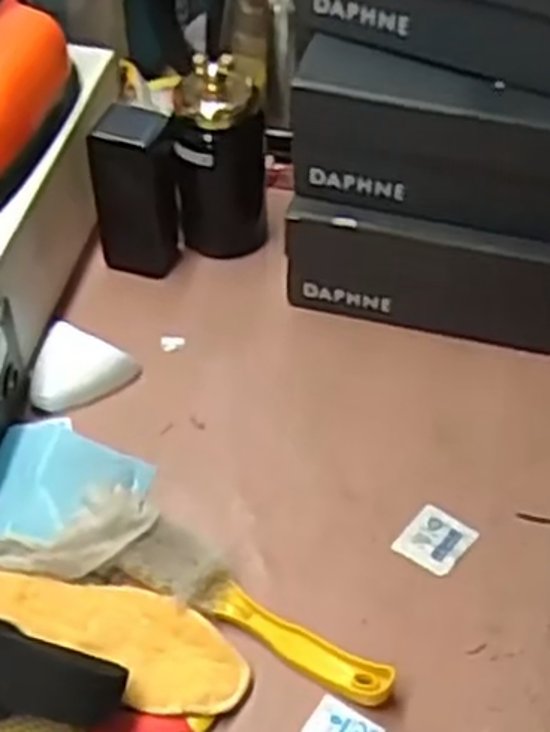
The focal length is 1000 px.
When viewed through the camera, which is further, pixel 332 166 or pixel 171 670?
pixel 332 166

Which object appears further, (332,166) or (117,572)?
(332,166)

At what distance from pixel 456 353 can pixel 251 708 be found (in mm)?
352

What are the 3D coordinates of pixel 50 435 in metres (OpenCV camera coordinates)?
(-0.159, 0.051, 0.709)

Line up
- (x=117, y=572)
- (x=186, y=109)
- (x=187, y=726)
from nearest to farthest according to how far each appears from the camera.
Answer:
(x=187, y=726)
(x=117, y=572)
(x=186, y=109)

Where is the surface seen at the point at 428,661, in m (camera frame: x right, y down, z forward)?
(0.100, 0.192, 0.623)

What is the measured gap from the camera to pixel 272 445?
760mm

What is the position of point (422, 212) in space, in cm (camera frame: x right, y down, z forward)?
(11.2, -11.2, 78.0)

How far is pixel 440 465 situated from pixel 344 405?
90 mm

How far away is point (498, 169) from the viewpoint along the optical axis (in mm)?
741

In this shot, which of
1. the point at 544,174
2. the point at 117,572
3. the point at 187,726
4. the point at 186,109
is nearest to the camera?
the point at 187,726

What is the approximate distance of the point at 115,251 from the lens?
864 mm

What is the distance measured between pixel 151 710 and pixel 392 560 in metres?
0.196

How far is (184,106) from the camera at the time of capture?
2.651ft

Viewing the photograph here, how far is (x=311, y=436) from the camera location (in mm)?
767

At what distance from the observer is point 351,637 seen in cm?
63.2

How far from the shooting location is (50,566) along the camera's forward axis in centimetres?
64.7

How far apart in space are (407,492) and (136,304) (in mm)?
281

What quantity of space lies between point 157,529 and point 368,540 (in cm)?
14.9

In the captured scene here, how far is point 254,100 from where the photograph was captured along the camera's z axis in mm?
828

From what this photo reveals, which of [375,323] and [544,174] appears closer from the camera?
[544,174]

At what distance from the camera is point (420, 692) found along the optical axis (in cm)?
60.8

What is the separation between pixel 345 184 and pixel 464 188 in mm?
89
